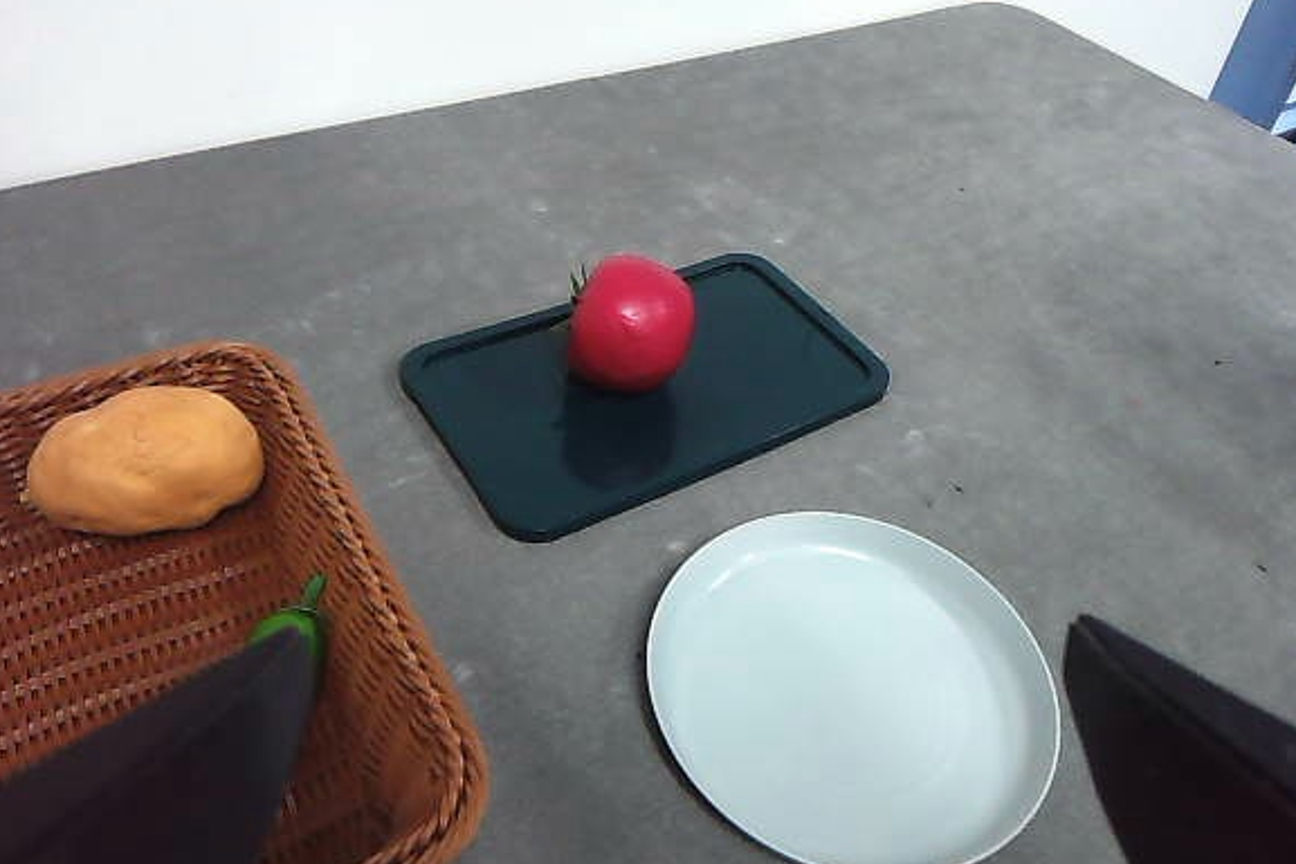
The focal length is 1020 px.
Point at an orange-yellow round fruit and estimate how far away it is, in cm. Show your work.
Location: (149, 458)
Edges: (143, 387), (143, 532)
Span in the image = 532 - 387 = 145 px
Actual span ~ 6.5 cm
Depth = focal length * actual span / span in the image = 1020 * 6.5 / 145 = 45.7 cm
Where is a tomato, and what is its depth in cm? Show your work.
Location: (634, 322)
Edges: (625, 388), (638, 256)
Span in the image = sqrt((638 - 625)**2 + (388 - 256)**2) = 133 px
Actual span ~ 7.7 cm
Depth = focal length * actual span / span in the image = 1020 * 7.7 / 133 = 59.1 cm
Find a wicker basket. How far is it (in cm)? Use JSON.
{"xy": [387, 719], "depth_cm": 39.5}
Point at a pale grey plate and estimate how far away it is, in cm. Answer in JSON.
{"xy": [854, 694], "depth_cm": 47.0}
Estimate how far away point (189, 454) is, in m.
0.449
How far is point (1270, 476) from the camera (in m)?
0.623
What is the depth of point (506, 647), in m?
0.471
